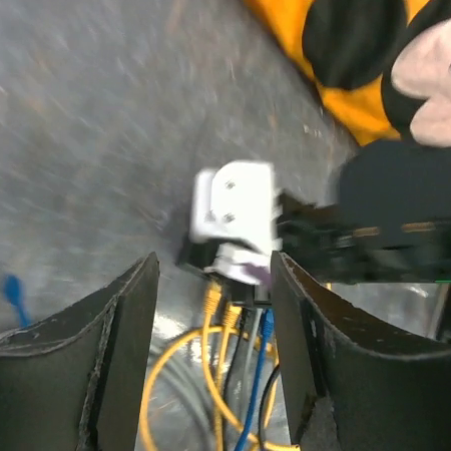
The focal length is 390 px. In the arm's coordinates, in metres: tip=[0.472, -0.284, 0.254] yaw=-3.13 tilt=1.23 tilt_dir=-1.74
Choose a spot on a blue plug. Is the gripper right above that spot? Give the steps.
Blue plug: at (12, 290)
Spot straight below the gripper: (96, 304)
Offset right in the image ≈ -0.069 m
Offset up in the image ≈ 0.009 m
Image right, in the arm's axes = (cos(yaw), sin(yaw)) = (cos(-3.13), sin(-3.13)) = (-1.000, -0.012)
Image up, in the arm's axes = (-sin(yaw), cos(yaw)) = (0.012, -1.000)
Move = offset right × image right + offset up × image up = -0.069 × (-1.000, -0.012) + 0.009 × (0.012, -1.000) = (0.069, -0.008) m
Target = tip + move = (0.472, -0.284) + (0.069, -0.008) = (0.541, -0.292) m
Distance to move = √(0.069² + (-0.008)²) = 0.069 m
Lined up (within 0.02 m)? 0.069 ≥ 0.02, so no
